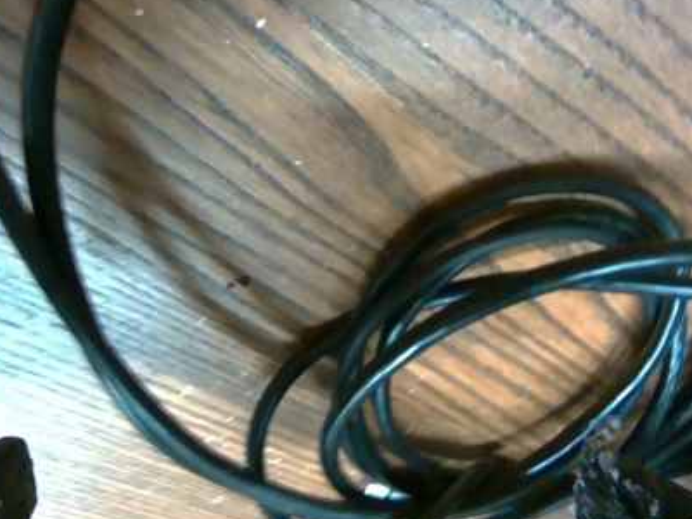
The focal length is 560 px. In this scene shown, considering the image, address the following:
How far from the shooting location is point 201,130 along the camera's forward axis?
0.10 m

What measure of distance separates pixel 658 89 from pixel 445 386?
0.279 ft

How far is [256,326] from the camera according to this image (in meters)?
0.13

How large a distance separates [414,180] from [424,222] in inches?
0.41

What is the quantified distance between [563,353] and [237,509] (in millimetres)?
105

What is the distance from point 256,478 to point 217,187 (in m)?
0.08

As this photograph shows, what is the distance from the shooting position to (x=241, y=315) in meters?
0.13

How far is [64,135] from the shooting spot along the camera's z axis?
0.10m

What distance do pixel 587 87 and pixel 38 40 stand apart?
0.10 m

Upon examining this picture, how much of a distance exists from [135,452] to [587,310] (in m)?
0.12

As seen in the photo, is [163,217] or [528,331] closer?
[163,217]

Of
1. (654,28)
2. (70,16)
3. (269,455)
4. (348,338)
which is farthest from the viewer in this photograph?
(269,455)

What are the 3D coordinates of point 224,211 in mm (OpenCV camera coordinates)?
(-24, -9, 111)

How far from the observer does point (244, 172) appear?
107 millimetres

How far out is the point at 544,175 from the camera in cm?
12.1

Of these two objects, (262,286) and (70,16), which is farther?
(262,286)

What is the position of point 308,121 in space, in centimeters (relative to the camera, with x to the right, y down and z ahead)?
(-0.7, -2.5, 10.4)

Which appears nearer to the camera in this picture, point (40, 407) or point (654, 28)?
point (654, 28)

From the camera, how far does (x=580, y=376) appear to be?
16.0 cm

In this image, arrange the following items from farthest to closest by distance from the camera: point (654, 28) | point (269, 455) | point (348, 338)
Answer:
1. point (269, 455)
2. point (348, 338)
3. point (654, 28)

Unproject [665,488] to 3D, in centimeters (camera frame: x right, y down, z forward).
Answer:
(4.3, 3.1, 7.8)

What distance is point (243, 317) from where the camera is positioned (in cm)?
12.7

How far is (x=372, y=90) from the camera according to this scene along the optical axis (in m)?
0.10
